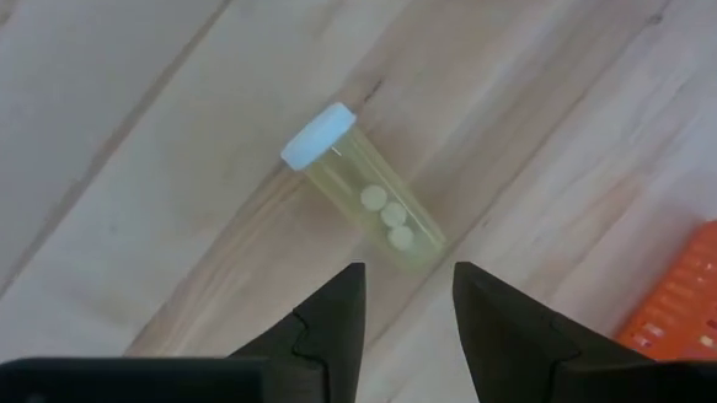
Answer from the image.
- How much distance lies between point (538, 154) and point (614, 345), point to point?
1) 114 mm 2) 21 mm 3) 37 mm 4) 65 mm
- 1
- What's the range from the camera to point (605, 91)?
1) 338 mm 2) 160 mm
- 2
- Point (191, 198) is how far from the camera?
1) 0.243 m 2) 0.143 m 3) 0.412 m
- 2
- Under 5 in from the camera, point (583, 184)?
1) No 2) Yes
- 1
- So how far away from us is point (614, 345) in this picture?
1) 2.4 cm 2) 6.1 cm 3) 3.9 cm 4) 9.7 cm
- 2
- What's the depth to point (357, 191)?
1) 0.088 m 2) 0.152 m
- 2
